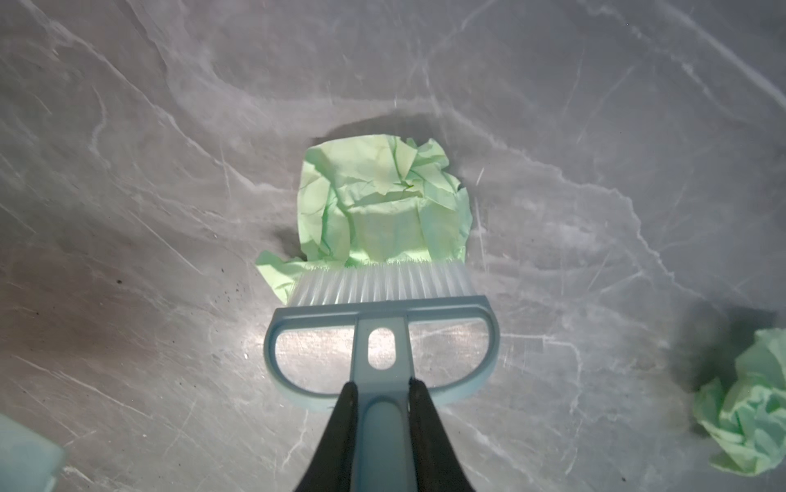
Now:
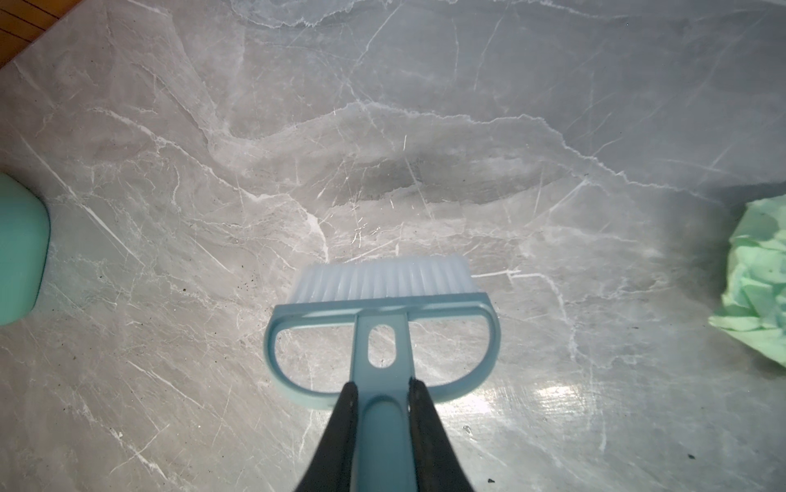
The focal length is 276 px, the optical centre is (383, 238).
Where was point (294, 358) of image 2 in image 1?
hidden
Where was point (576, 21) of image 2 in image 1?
[704, 105]
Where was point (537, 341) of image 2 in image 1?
[547, 396]
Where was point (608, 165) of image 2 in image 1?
[665, 263]
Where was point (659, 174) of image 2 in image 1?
[699, 282]
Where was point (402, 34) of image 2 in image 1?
[516, 27]
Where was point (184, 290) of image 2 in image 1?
[119, 282]
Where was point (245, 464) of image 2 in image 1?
[210, 472]
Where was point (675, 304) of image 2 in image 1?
[661, 383]
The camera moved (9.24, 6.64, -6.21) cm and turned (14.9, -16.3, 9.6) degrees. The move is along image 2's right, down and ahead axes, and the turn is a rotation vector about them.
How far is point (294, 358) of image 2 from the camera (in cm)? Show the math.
Same point in image 1: hidden, so can't triangulate
Estimated depth ≈ 26.3 cm
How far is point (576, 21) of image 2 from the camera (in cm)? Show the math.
Same point in image 1: (704, 105)
Lens distortion: small, but non-square pixels can throw off triangulation
Estimated depth ≈ 18.8 cm
